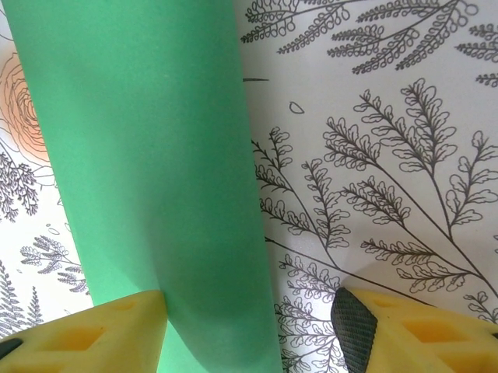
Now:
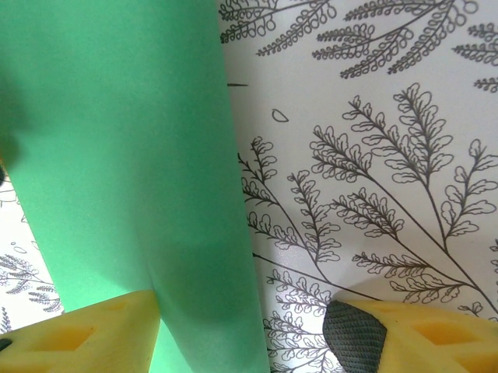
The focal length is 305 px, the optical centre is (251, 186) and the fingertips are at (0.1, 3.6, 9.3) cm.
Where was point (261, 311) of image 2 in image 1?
[272, 296]
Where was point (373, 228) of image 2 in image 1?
[380, 216]
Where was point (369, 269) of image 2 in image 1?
[377, 255]
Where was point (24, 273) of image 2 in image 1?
[55, 253]
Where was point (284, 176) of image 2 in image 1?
[298, 164]
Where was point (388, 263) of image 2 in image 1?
[395, 250]
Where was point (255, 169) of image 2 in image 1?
[272, 157]
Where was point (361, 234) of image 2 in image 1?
[369, 221]
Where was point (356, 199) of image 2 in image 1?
[365, 187]
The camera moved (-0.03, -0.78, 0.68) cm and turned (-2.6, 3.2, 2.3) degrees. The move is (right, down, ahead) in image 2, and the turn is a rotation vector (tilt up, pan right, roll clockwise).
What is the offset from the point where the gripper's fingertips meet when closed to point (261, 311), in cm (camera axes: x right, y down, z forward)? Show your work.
Same point in image 1: (272, 296)
Lens distortion: small
With the camera's turn undone = (272, 296) rotated by (2.6, -3.2, -2.3) degrees = (259, 280)
Disparity in y = 280 - 311 = -31 px
Pixels from centre = 280 - 186 = 94 px
Depth = (focal length * move down - pixels from centre * move ahead) / disparity = (305 * (-0.78) - 94 * 0.68) / (-31) = (-237.9 - 63.92) / (-31) = -301.82 / (-31) = 9.7 cm
Right of the camera = (x - centre x) * depth / focal length = (261 - 251) * 9.7 / 305 = 0.3 cm
Down from the camera = (y - centre y) * depth / focal length = (311 - 186) * 9.7 / 305 = 4.0 cm
Offset = (right, down, depth) - fingertips = (0.3, 4.0, 9.7) - (0.1, 3.6, 9.3) = (0.2, 0.4, 0.4) cm
If I closed now, would that point be between the fingertips? yes
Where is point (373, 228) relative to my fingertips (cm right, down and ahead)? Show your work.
Same point in image 1: (380, 216)
Lens distortion: small
With the camera's turn undone = (380, 216) rotated by (2.6, -3.2, -2.3) degrees = (361, 197)
Disparity in y = 197 - 228 = -31 px
Pixels from centre = 197 - 186 = 11 px
Depth = (focal length * move down - pixels from centre * move ahead) / disparity = (305 * (-0.78) - 11 * 0.68) / (-31) = (-237.9 - 7.48) / (-31) = -245.38 / (-31) = 7.9 cm
Right of the camera = (x - centre x) * depth / focal length = (373 - 251) * 7.9 / 305 = 3.2 cm
Down from the camera = (y - centre y) * depth / focal length = (228 - 186) * 7.9 / 305 = 1.1 cm
Offset = (right, down, depth) - fingertips = (3.2, 1.1, 7.9) - (0.1, 3.6, 9.3) = (3.1, -2.5, -1.4) cm
If I closed now, would that point be between the fingertips? no
